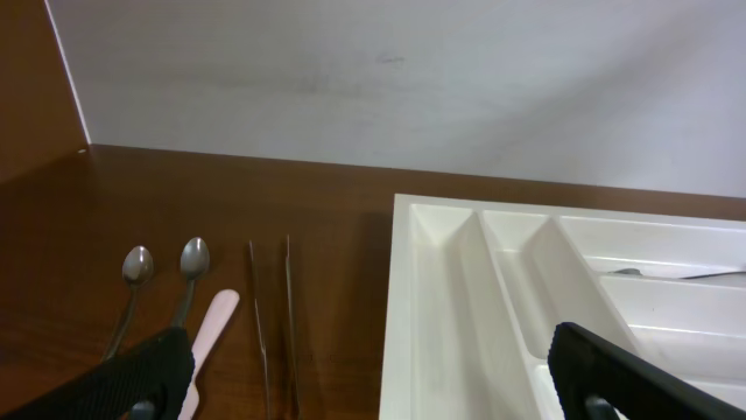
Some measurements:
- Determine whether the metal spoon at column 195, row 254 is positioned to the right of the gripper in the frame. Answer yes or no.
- No
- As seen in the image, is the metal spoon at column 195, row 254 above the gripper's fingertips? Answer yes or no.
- Yes
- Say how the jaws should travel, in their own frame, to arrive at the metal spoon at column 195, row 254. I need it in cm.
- 17.7 cm to the left, 13.1 cm down, 24.4 cm forward
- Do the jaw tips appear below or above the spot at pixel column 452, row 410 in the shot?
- Above
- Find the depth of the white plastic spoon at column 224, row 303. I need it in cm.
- Approximately 33.4 cm
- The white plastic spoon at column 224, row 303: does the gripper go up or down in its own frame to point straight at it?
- Down
